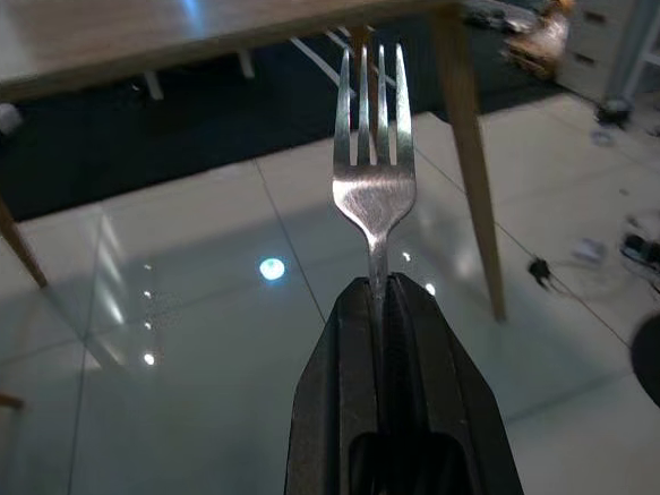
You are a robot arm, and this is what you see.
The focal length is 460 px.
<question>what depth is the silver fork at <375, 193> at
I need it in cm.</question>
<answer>12.1</answer>
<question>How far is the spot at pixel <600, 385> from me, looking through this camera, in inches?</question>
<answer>33.2</answer>
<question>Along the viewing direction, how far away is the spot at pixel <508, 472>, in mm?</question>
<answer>65</answer>
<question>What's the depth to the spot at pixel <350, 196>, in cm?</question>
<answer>12.2</answer>
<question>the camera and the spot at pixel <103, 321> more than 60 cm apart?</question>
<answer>Yes.</answer>
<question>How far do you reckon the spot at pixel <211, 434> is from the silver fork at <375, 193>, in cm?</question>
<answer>83.8</answer>
